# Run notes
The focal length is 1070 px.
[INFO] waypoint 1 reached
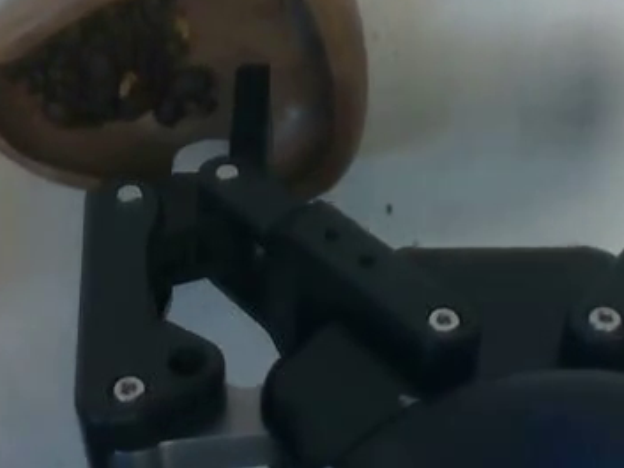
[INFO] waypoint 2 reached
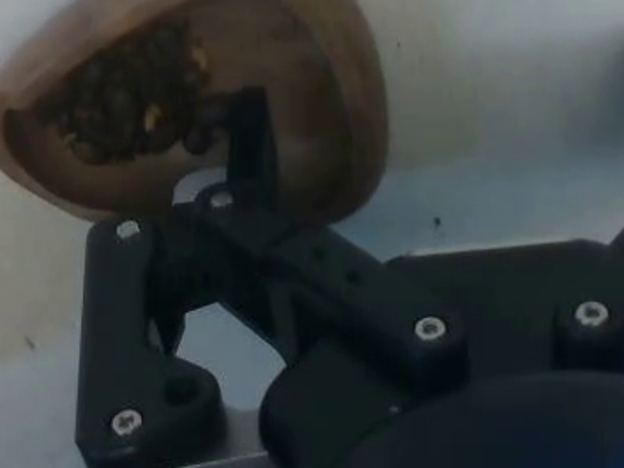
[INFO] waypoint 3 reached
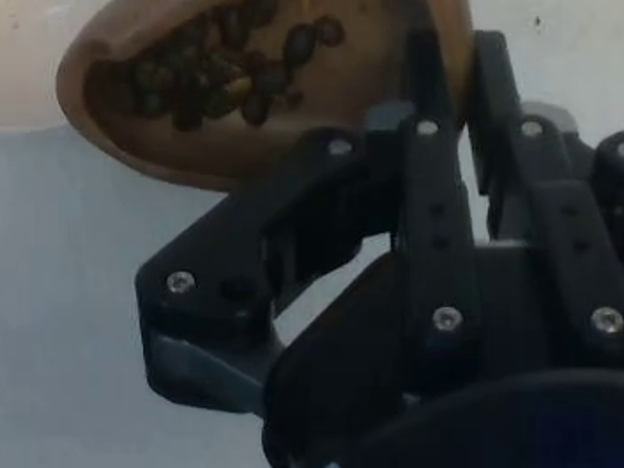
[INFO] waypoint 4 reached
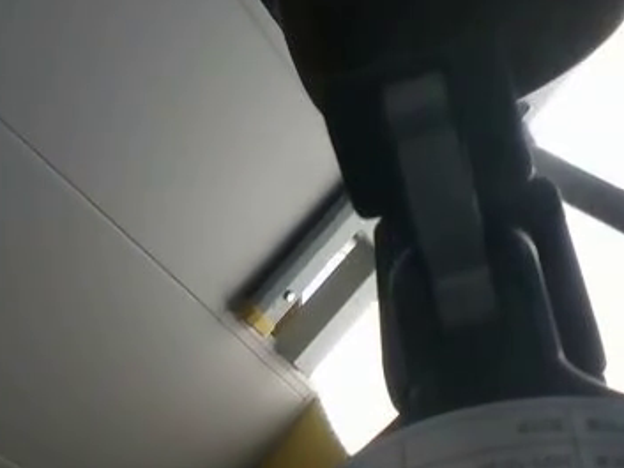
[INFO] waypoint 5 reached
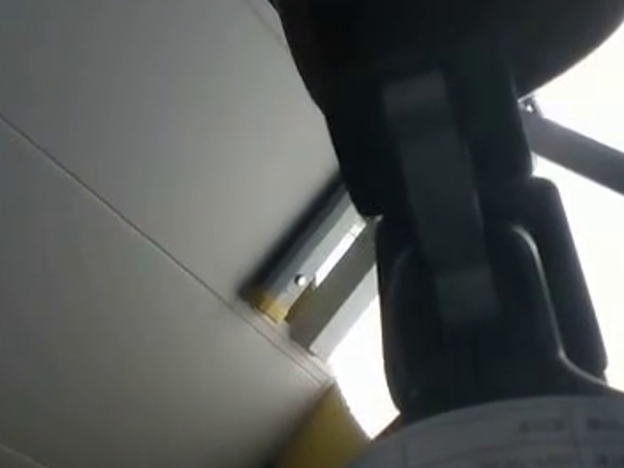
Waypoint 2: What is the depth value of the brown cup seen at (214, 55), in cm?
25.2 centimeters.
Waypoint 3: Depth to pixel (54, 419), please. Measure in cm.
53.5 centimeters.
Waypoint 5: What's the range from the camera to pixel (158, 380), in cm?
201.6 centimeters.
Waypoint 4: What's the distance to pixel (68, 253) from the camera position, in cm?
176.7 centimeters.
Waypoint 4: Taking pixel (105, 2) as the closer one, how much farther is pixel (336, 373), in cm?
70.1 centimeters.
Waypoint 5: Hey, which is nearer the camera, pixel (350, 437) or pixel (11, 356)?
Pixel (11, 356).
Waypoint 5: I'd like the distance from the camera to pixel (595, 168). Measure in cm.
226.8 centimeters.
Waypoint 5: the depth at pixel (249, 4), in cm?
181.1 centimeters.
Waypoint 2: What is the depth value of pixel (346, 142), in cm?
25.5 centimeters.
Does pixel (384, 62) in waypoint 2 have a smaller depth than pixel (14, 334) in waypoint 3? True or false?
True.
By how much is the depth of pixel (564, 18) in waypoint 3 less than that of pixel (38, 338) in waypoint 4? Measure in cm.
139.2 centimeters.
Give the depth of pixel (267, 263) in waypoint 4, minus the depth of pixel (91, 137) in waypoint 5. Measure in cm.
39.8 centimeters.
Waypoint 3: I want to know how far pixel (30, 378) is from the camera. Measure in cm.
52.1 centimeters.
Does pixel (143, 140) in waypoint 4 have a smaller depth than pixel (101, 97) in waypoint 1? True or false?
False.
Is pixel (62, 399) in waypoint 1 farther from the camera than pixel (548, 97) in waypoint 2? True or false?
True.
